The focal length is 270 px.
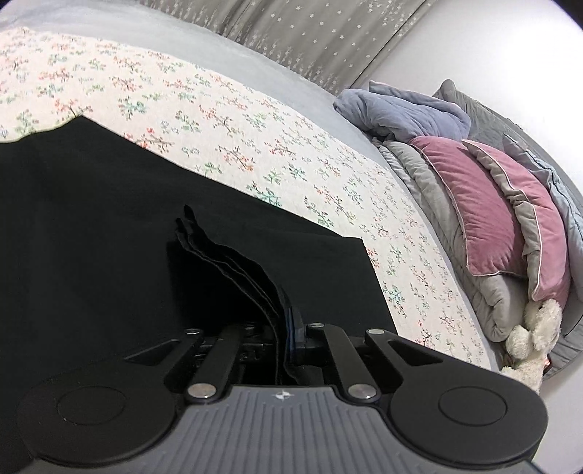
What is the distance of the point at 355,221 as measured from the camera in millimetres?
385

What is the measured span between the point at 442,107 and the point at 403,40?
1.356 metres

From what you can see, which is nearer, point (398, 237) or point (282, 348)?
point (282, 348)

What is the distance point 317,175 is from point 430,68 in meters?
1.985

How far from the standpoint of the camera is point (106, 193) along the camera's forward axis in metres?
0.165

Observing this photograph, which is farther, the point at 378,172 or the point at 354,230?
the point at 378,172

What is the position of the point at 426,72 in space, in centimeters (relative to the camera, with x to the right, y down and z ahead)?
(108.6, -134.9, 152.5)

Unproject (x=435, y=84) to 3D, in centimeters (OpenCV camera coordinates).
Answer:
(109.1, -118.8, 145.0)

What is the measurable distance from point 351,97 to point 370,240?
892mm

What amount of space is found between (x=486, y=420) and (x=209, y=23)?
2.349m

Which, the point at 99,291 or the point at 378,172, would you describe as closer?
the point at 99,291

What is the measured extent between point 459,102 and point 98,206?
179.7 cm

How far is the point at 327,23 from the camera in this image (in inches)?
63.36

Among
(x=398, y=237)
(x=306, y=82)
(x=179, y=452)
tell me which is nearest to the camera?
(x=179, y=452)

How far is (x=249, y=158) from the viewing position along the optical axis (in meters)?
0.327

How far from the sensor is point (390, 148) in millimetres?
912

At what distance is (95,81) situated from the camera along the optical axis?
24.6 cm

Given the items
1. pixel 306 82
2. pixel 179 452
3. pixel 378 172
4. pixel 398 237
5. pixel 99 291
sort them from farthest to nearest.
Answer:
pixel 306 82
pixel 378 172
pixel 398 237
pixel 99 291
pixel 179 452

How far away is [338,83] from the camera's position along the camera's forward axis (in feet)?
6.765

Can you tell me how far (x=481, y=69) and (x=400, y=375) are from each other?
208.2cm

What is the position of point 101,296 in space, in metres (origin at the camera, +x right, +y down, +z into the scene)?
(-0.105, 0.027, 0.129)

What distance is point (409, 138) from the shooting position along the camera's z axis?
87.6cm

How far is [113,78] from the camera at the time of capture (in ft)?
0.886
